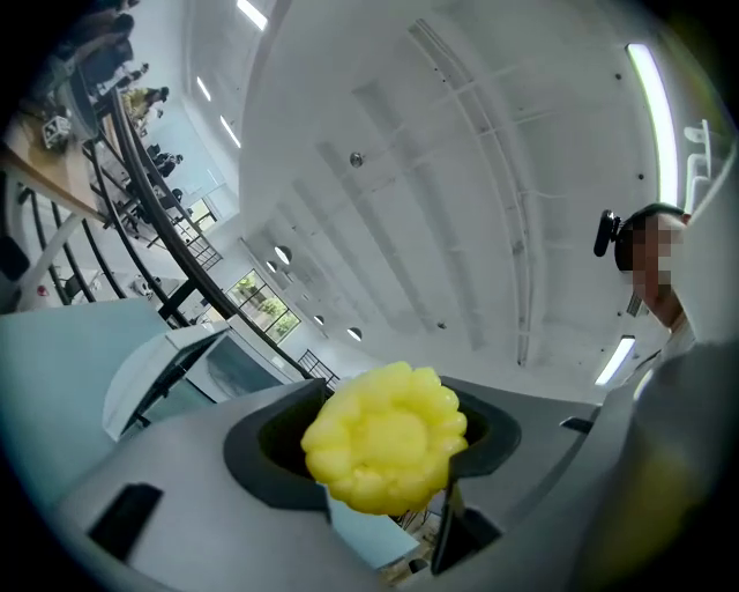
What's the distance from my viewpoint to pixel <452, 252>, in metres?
About 2.82 m.
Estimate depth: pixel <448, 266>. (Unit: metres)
2.95 m from the camera.
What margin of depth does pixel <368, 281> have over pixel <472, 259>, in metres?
2.65 m, approximately.
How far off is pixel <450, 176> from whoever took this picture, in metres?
The camera is 1.93 m from pixel <450, 176>.
